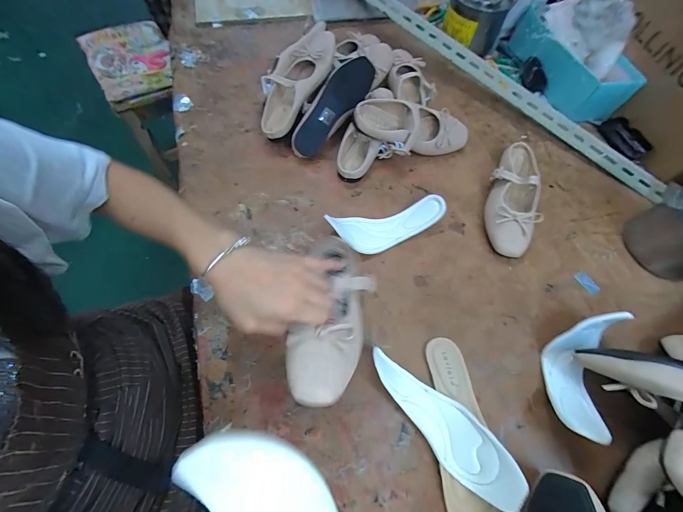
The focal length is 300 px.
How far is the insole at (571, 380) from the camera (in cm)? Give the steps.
Opposite edges: (619, 311), (595, 443)
Real size across the line of sight ≈ 18.5 cm
Size in the image = sqrt((619 - 595)^2 + (443 - 311)^2) = 134 px
Depth = focal length * real size / size in the image = 300 * 18.5 / 134 = 41.4 cm
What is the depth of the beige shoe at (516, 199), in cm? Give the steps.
Opposite edges: (511, 144), (517, 258)
Real size across the line of sight ≈ 21.0 cm
Size in the image = sqrt((517 - 511)^2 + (258 - 144)^2) = 114 px
Depth = focal length * real size / size in the image = 300 * 21.0 / 114 = 55.3 cm
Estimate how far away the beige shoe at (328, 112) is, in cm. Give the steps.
Opposite edges: (370, 60), (292, 150)
Real size across the line of sight ≈ 23.4 cm
Size in the image = sqrt((370 - 292)^2 + (150 - 60)^2) = 119 px
Depth = focal length * real size / size in the image = 300 * 23.4 / 119 = 59.0 cm
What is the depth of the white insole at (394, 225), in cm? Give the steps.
Opposite edges: (335, 231), (446, 210)
Real size across the line of sight ≈ 19.7 cm
Size in the image = sqrt((446 - 335)^2 + (231 - 210)^2) = 113 px
Depth = focal length * real size / size in the image = 300 * 19.7 / 113 = 52.3 cm
